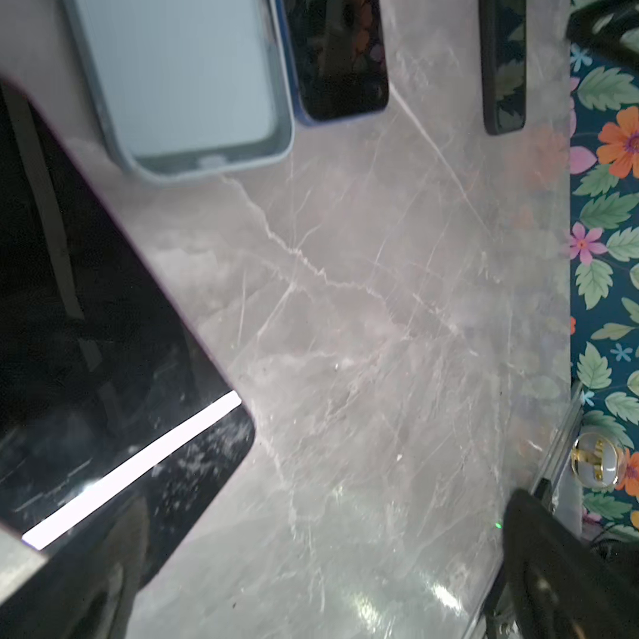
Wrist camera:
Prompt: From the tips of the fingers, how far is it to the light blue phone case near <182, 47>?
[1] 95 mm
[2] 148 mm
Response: 2

